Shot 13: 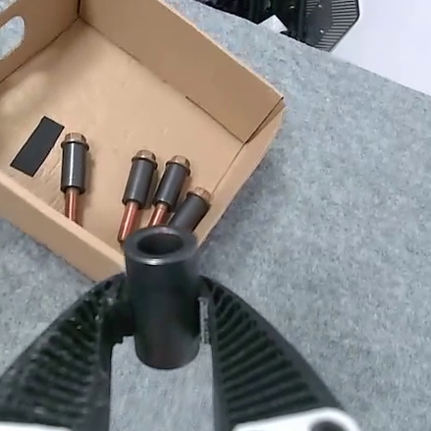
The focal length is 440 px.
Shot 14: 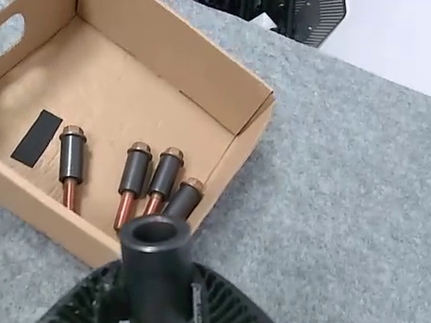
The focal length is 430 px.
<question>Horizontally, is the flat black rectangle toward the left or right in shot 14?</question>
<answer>left</answer>
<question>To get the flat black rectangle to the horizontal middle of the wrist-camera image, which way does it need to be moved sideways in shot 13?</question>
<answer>right</answer>
